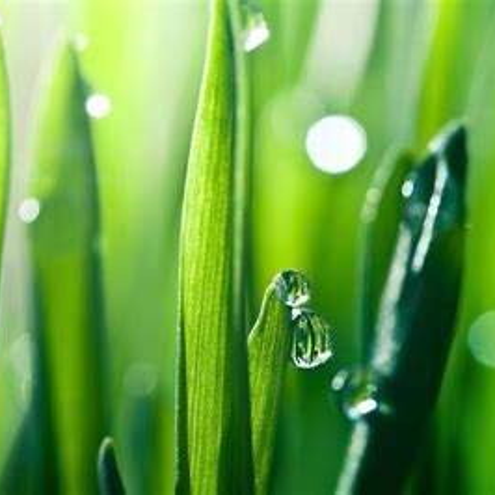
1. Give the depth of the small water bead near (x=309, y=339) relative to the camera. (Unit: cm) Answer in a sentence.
Looking through the camera, the small water bead near (x=309, y=339) is about 9.5 cm away.
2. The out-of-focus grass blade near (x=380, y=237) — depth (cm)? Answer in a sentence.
In this image, the depth of the out-of-focus grass blade near (x=380, y=237) is roughly 10.6 cm.
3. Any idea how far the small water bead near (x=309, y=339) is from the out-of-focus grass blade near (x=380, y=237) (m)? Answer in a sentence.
A string stretched from the small water bead near (x=309, y=339) to the out-of-focus grass blade near (x=380, y=237) would measure 0.013 m.
